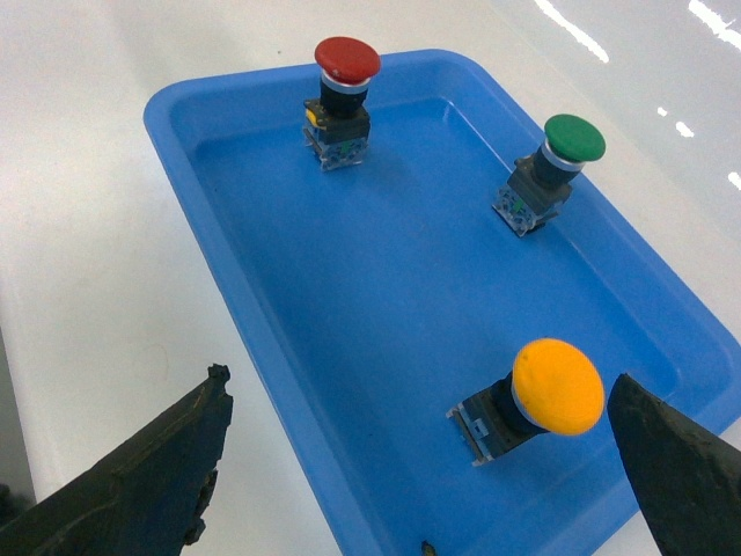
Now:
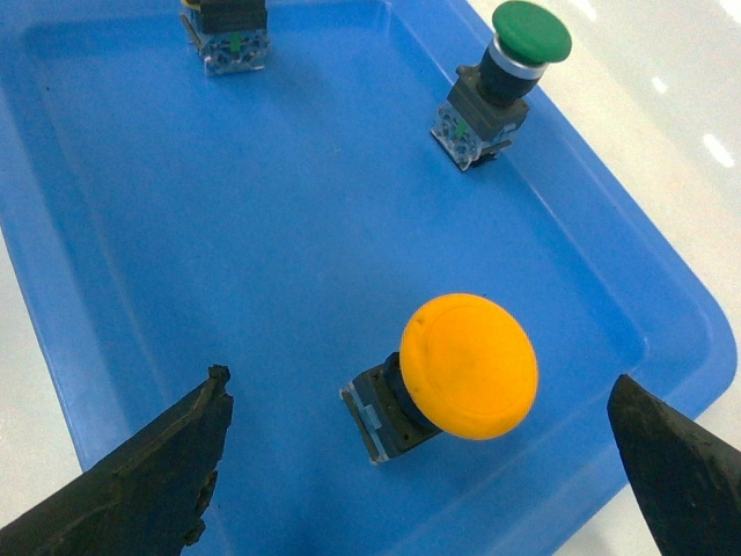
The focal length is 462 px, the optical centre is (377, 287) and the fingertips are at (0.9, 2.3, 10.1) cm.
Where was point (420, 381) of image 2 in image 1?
[529, 397]
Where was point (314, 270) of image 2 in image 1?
[416, 320]
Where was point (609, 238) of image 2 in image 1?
[641, 287]
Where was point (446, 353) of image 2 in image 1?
[544, 378]
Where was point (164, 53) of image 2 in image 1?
[290, 155]
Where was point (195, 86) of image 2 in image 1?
[313, 179]
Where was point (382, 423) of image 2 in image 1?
[489, 431]
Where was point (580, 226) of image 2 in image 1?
[617, 278]
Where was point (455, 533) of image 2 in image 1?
[538, 520]
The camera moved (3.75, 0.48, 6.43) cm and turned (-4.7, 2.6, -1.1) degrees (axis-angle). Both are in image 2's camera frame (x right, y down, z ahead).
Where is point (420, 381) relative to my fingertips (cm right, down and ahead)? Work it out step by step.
Same point in image 1: (529, 397)
Lens distortion: small
Without the rotation = (529, 397) rotated by (4.7, -2.6, 1.1) degrees = (502, 359)
Disparity in x = 502 - 420 = 82 px
Pixels from centre = 502 - 377 = 125 px
Depth = (focal length * move right - pixels from centre * move ahead) / disparity = (462 * 3.75 - 125 * 6.43) / 82 = (1732.5 - 803.75) / 82 = 928.75 / 82 = 11.3 cm
Right of the camera = (x - centre x) * depth / focal length = (420 - 377) * 11.3 / 462 = 1.1 cm
Down from the camera = (y - centre y) * depth / focal length = (381 - 287) * 11.3 / 462 = 2.3 cm
Offset = (right, down, depth) - fingertips = (1.1, 2.3, 11.3) - (0.9, 2.3, 10.1) = (0.2, 0.0, 1.2) cm
Between the fingers? maybe
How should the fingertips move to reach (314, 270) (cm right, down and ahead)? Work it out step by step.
Same point in image 1: (416, 320)
Lens distortion: small
Without the rotation = (416, 320) rotated by (4.7, -2.6, 1.1) degrees = (395, 283)
Disparity in x = 395 - 314 = 81 px
Pixels from centre = 395 - 377 = 18 px
Depth = (focal length * move right - pixels from centre * move ahead) / disparity = (462 * 3.75 - 18 * 6.43) / 81 = (1732.5 - 115.74) / 81 = 1616.76 / 81 = 20.0 cm
Right of the camera = (x - centre x) * depth / focal length = (314 - 377) * 20.0 / 462 = -2.7 cm
Down from the camera = (y - centre y) * depth / focal length = (270 - 287) * 20.0 / 462 = -0.7 cm
Offset = (right, down, depth) - fingertips = (-2.7, -0.7, 20.0) - (0.9, 2.3, 10.1) = (-3.6, -3.0, 9.9) cm
Between the fingers? no
